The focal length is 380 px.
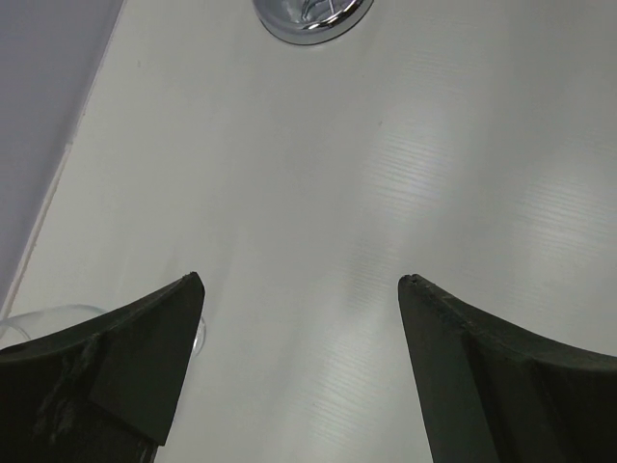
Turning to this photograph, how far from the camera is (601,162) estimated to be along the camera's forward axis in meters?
0.342

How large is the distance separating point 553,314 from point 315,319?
0.723 feet

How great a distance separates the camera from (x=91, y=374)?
78mm

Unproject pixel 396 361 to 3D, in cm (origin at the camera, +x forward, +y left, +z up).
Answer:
(36.4, -8.3, -12.1)

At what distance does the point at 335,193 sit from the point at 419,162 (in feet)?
0.300

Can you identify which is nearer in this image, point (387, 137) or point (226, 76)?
point (387, 137)

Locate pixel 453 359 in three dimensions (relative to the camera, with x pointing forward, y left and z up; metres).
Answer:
(0.096, -0.036, -0.031)

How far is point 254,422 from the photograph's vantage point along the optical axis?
1.281 ft

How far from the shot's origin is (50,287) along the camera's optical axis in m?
0.475

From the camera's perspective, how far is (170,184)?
449 millimetres

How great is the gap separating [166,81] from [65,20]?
0.134 m

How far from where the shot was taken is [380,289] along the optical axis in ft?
1.233

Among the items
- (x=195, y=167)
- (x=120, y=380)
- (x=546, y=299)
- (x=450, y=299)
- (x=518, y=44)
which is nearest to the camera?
(x=120, y=380)

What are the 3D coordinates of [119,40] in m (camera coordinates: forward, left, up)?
(0.495, 0.254, 0.260)

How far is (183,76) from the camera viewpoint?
0.463m

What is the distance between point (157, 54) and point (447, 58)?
0.352 meters

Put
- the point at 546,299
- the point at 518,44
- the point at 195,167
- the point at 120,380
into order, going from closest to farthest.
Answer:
the point at 120,380, the point at 546,299, the point at 518,44, the point at 195,167

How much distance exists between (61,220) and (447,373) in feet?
1.734

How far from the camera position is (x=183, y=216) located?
43.9 cm

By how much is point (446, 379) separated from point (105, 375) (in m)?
0.085

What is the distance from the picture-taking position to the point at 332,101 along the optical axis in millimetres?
412

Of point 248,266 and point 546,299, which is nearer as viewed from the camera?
point 546,299

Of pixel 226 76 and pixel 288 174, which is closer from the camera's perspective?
pixel 288 174
